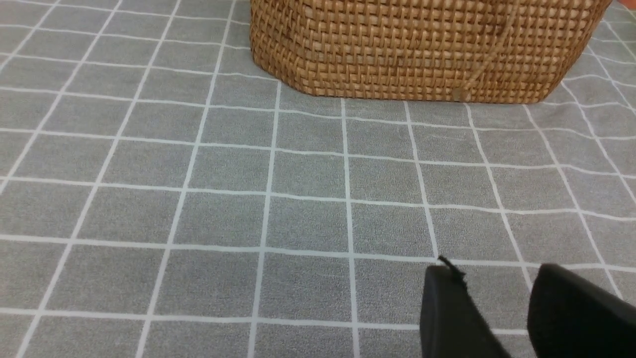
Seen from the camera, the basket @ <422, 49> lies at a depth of 0.303 m.
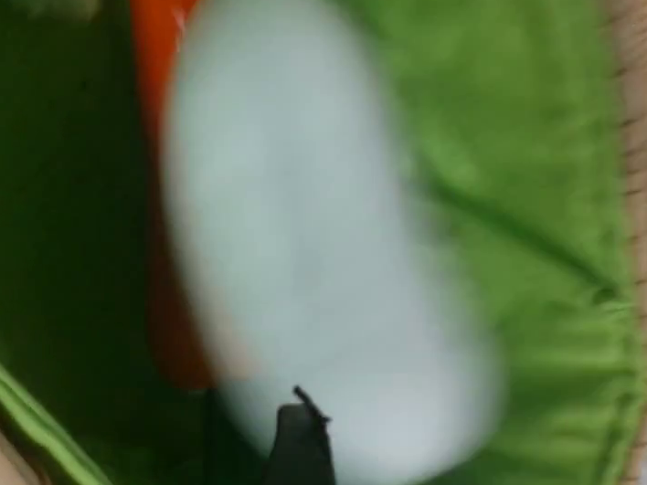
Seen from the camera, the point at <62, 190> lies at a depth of 0.216 m.
